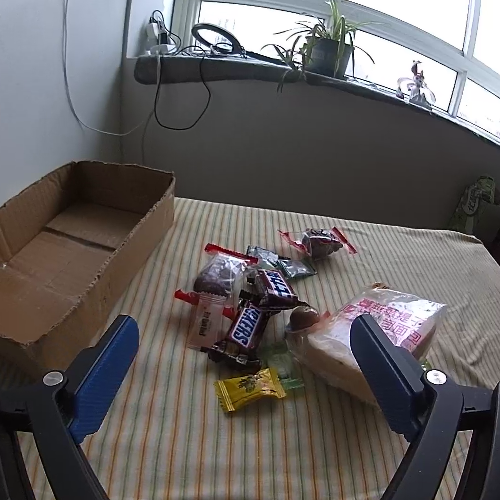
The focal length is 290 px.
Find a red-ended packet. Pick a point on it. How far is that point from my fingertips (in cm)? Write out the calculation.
Where the fingertips would meet: pixel (244, 313), depth ≈ 13.1 cm
Red-ended packet: pixel (319, 244), depth ≈ 32.4 cm
Forward = object depth - fingertip depth = 32.4 - 13.1 = 19.3 cm
Right of the fingertips ≈ 8.5 cm
Down from the fingertips ≈ -2.7 cm
Straight-line distance = sqrt(forward^2 + right^2 + down^2) = sqrt(19.3^2 + 8.5^2 + (-2.7)^2) = 21.3 cm
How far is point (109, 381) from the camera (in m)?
0.078
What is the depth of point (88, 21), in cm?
39.5
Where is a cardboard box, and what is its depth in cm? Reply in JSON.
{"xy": [36, 280], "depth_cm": 23.8}
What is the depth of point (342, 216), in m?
0.848
